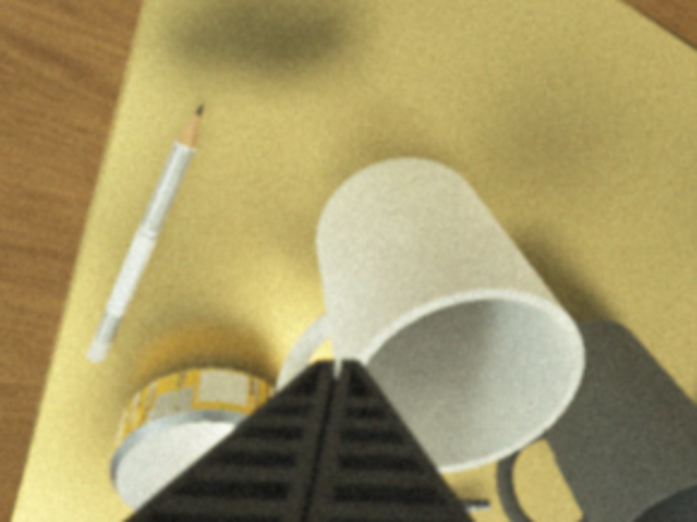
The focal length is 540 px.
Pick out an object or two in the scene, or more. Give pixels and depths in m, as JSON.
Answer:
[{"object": "can", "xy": [178, 427], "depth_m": 0.245}, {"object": "pencil", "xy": [147, 238], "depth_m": 0.225}, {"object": "mug", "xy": [451, 355], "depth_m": 0.228}]

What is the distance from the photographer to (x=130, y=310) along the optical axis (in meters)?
0.25

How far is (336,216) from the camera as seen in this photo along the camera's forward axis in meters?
0.22

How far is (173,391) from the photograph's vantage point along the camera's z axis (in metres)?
0.26

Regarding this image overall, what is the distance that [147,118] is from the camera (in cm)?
20.7

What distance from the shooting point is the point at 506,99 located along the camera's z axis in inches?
8.63

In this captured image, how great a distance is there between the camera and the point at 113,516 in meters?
0.32

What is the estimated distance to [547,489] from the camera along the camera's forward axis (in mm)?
373
